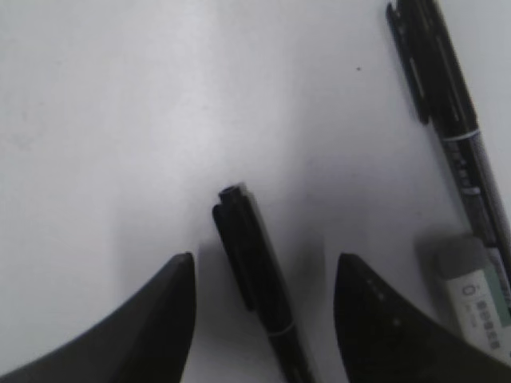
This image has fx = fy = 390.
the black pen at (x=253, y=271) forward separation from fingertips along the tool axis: 7 millimeters
